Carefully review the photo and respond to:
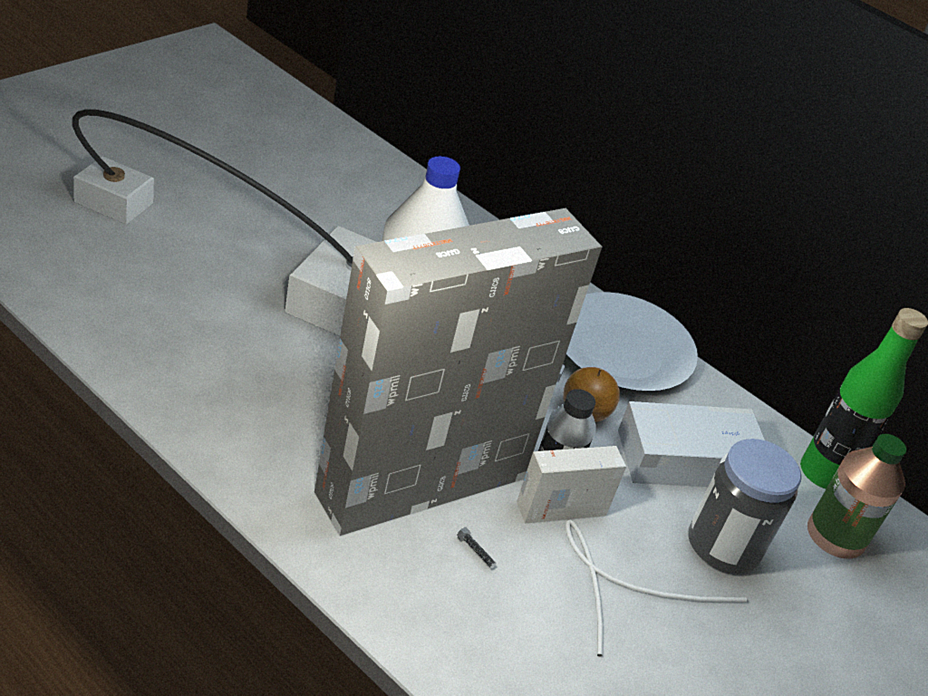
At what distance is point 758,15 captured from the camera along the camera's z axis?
62.10 inches

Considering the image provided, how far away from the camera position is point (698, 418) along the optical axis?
132.1 cm

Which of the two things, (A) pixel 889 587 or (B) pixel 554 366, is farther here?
(A) pixel 889 587

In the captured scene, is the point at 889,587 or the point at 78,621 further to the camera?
the point at 78,621

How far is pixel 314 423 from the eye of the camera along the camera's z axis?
49.93 inches

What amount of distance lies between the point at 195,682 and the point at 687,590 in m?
0.81

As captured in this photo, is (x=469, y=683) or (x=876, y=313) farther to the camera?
(x=876, y=313)

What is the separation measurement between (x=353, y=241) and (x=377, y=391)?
1.366 ft

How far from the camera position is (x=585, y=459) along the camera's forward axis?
119.5cm

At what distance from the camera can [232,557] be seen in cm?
185.9

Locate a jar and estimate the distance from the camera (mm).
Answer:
[744, 506], 1158 mm

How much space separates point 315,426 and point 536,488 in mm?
248

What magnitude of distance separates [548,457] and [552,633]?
0.561ft

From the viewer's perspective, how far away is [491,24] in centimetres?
189.1

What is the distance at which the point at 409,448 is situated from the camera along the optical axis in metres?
1.12

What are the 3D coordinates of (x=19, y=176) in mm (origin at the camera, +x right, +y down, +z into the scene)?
(-550, -213, 1487)

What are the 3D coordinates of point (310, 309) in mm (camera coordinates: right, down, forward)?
(-175, -44, 1372)

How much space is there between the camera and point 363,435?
1.07 meters
